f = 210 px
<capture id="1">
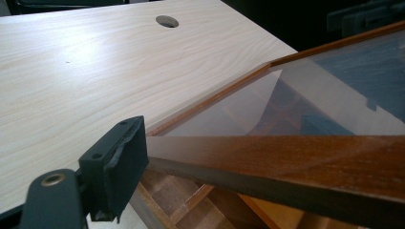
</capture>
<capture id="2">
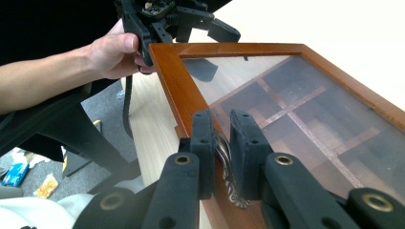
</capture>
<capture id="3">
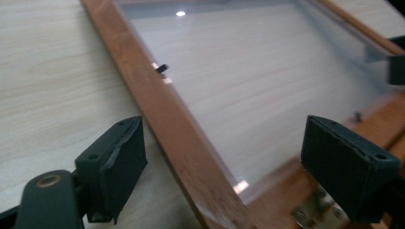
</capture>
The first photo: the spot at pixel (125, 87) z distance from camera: 291mm
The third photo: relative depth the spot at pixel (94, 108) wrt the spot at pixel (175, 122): 39mm
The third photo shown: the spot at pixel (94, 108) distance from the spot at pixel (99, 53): 43mm
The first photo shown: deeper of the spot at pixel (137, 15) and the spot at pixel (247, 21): the spot at pixel (247, 21)
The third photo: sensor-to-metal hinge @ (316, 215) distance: 79mm
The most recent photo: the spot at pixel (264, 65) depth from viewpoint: 193mm
